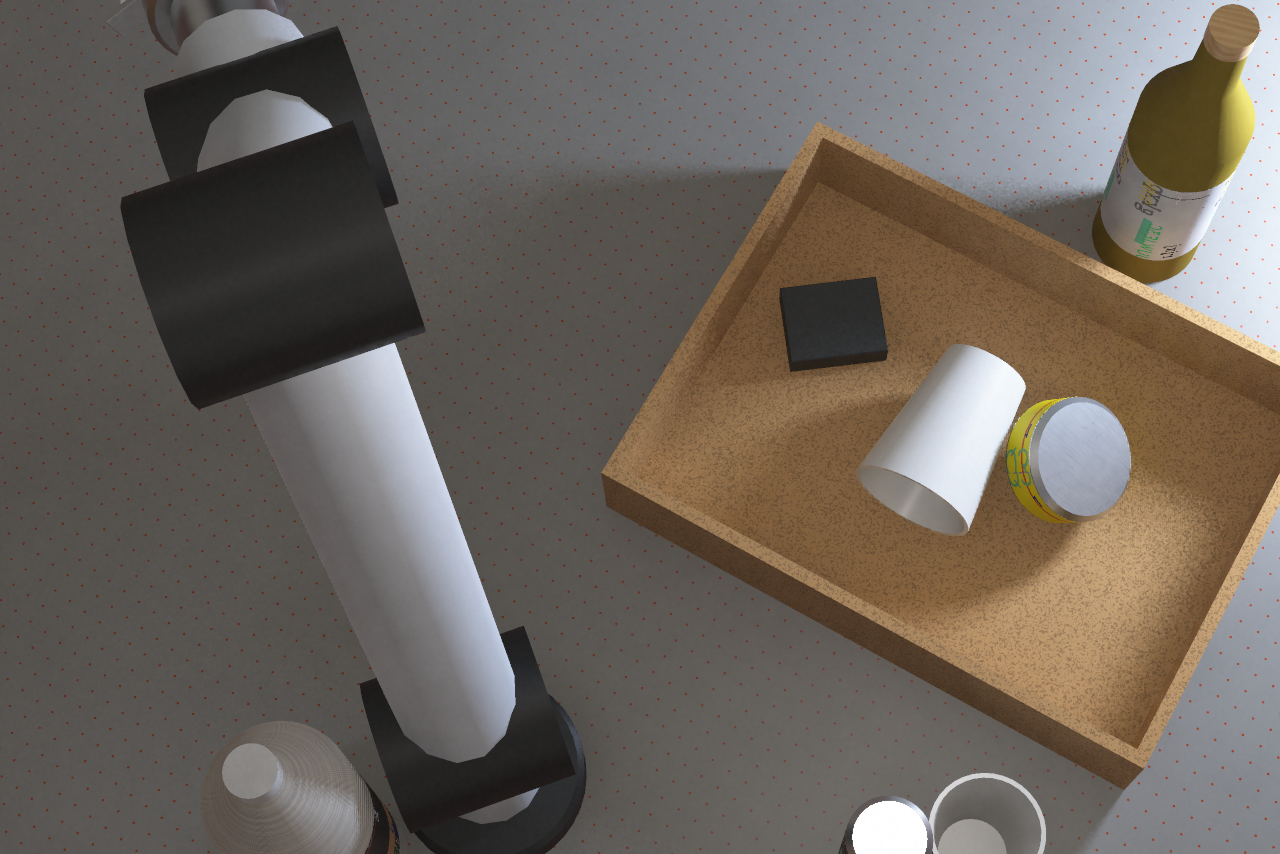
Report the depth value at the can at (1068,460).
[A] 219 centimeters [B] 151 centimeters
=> [B]
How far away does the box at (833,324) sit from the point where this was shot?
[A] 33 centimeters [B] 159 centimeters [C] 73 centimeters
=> [B]
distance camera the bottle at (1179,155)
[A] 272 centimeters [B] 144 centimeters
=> [B]
